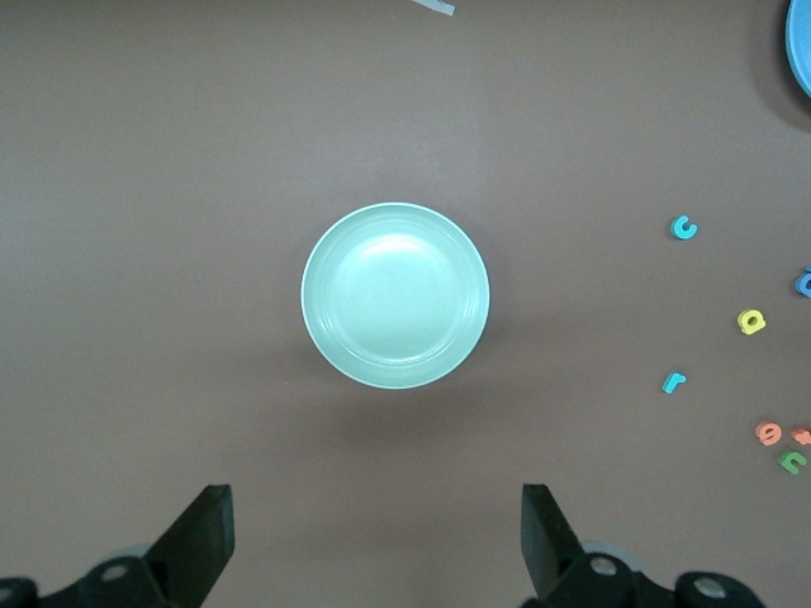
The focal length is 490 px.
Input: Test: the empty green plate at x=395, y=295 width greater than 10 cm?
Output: Yes.
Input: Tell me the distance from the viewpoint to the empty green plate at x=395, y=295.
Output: Around 532 mm.
